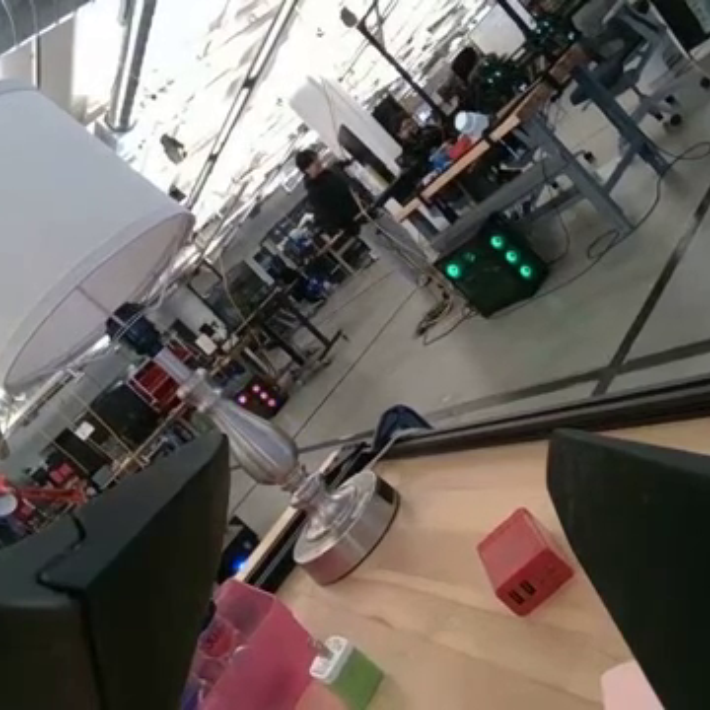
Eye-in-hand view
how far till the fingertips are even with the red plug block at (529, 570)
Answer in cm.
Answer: 22.5
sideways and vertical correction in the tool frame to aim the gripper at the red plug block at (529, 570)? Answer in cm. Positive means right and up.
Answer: 10.6, -20.8
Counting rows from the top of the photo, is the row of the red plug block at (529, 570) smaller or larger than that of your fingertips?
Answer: larger
